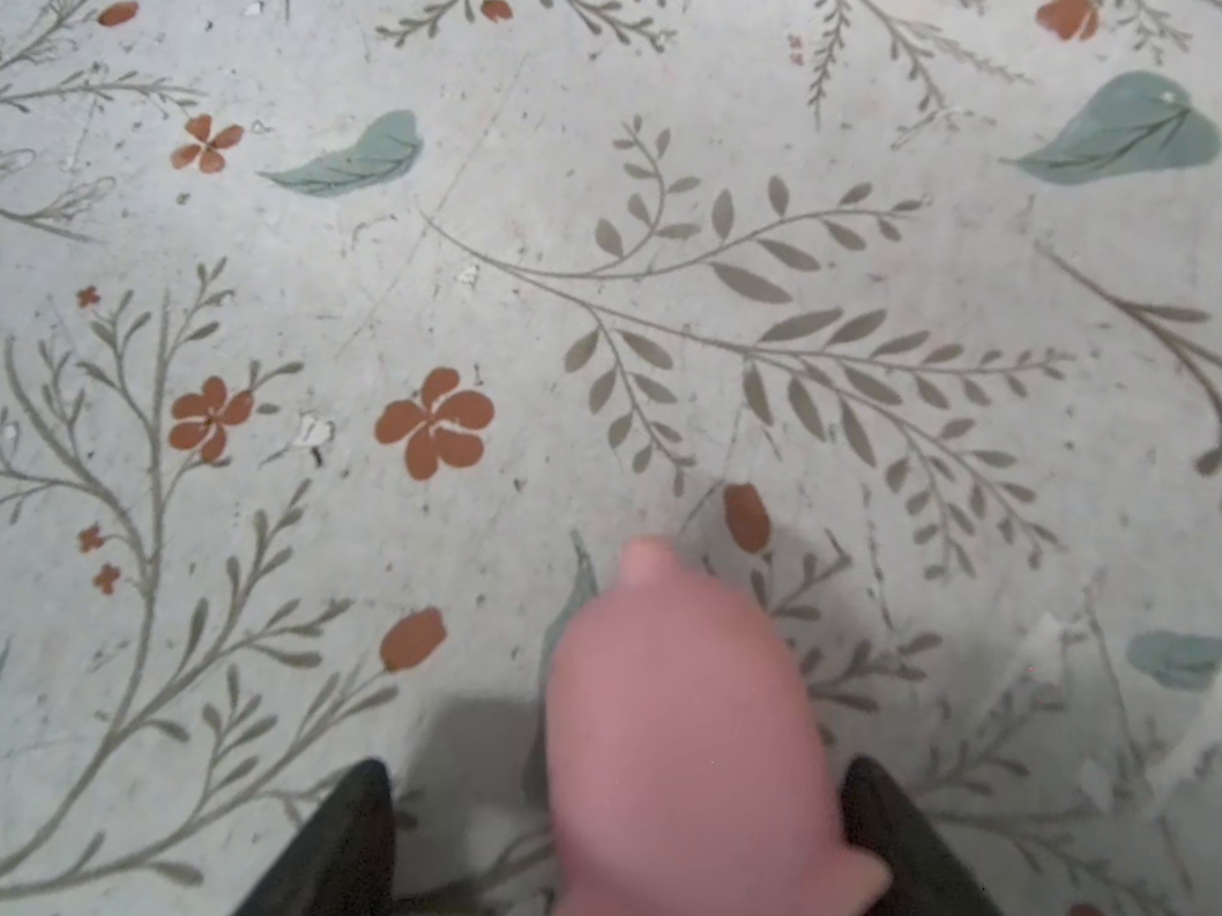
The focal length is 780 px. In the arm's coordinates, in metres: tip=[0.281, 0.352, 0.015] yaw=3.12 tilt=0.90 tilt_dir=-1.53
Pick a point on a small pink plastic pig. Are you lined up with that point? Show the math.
Small pink plastic pig: pixel (721, 887)
Going straight down, the gripper lands at: (607, 800)
Gap right in the image: about 0.013 m
Gap up in the image: about -0.006 m
Image right, in the arm's axes = (cos(yaw), sin(yaw)) = (cos(3.12), sin(3.12)) = (-1.000, 0.022)
Image up, in the arm's axes = (-sin(yaw), cos(yaw)) = (-0.022, -1.000)
Move = gap right * image right + gap up * image up = 0.013 * (-1.000, 0.022) + (-0.006) * (-0.022, -1.000) = (-0.013, 0.006) m
Target = tip + move = (0.281, 0.352) + (-0.013, 0.006) = (0.268, 0.358) m
Distance to move = sqrt((-0.013)^2 + 0.006^2) = 0.014 m
Lined up (within 0.02 m)? 0.014 < 0.02, so yes
